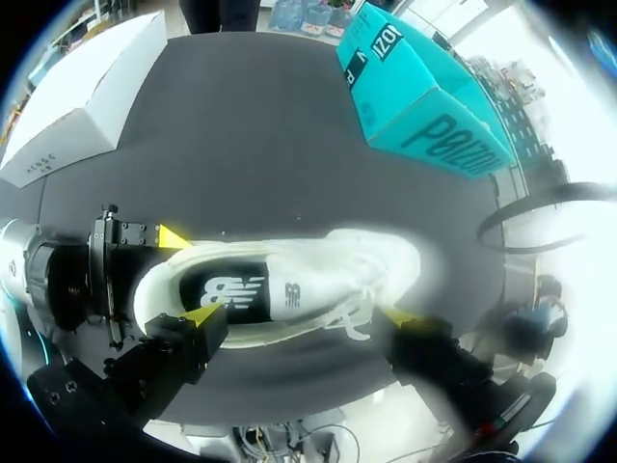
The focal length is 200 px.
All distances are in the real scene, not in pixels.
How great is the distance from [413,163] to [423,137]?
0.074 metres

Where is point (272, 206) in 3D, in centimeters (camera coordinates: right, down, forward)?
(-3.5, -3.1, 23.3)

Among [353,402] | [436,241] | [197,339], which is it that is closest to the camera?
[197,339]

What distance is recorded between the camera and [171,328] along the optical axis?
6.1 cm

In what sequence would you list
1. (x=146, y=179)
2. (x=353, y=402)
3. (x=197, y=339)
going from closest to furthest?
(x=197, y=339)
(x=146, y=179)
(x=353, y=402)

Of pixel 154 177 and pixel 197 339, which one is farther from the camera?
pixel 154 177

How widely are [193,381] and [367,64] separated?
40.8 cm

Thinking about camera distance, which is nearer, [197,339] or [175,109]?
[197,339]

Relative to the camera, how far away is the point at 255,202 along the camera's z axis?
22.8cm

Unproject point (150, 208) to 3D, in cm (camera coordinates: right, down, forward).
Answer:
(-17.7, -2.9, 19.0)

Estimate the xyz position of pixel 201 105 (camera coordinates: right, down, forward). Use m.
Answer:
(-0.143, -0.181, 0.220)

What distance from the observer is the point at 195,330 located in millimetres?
70

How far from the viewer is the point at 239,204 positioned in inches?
8.73

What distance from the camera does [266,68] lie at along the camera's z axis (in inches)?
10.19

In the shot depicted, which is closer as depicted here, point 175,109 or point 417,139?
point 175,109

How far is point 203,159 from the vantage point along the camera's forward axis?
0.215 m

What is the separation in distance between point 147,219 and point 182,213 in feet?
0.159

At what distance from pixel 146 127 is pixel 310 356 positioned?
379mm

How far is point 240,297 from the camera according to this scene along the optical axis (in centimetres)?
17.2

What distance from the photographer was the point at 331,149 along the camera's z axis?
267 millimetres

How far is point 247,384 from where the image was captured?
0.629ft

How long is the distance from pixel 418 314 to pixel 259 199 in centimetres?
30.2

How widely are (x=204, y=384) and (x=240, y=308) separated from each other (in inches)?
5.18
